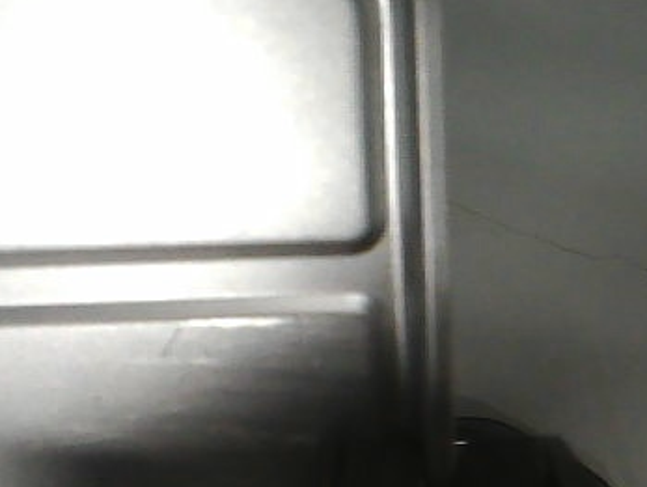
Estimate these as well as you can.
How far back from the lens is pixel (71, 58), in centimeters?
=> 11.4 centimeters
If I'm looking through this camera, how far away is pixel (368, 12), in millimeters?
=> 107 millimeters
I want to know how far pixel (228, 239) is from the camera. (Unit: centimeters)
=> 11.6 centimeters
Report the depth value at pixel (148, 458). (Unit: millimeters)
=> 125 millimeters
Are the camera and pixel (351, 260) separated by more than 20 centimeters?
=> no
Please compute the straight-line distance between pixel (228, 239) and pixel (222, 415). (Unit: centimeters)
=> 2.4 centimeters
